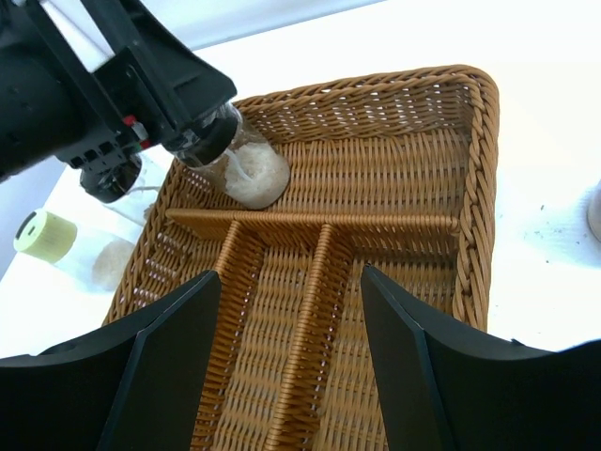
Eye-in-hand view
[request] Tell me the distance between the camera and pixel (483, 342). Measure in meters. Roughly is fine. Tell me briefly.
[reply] Approximately 0.07 meters.
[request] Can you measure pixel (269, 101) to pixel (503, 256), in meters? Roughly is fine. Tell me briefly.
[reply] Approximately 0.24 meters.
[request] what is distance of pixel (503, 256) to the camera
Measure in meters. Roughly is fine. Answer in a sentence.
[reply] It's roughly 0.25 meters from the lens.
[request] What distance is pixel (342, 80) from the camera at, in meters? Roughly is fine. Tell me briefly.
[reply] Looks like 0.31 meters.
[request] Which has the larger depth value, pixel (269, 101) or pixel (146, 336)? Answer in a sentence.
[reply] Pixel (269, 101) is the farther one.
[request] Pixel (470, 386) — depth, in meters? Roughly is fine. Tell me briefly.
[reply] Looks like 0.05 meters.
